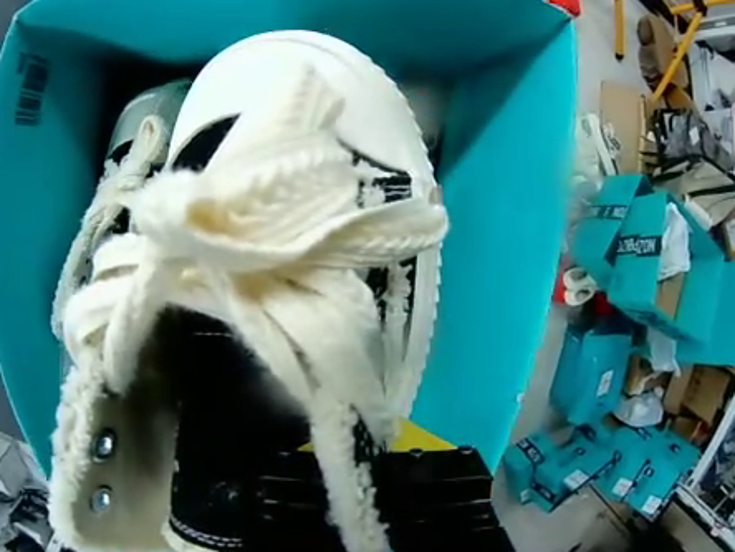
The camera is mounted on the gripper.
From the camera's point of view, how much farther is the surface at <610, 150> than the surface at <512, 252> (metres)? Just the number.
Answer: 0.86
camera to the shoebox seen at <510, 229> distance pls
(in metres) Just the number.
Answer: 0.17
depth of the surface at <633, 488>
(in metres) Just the number.
Answer: 1.00
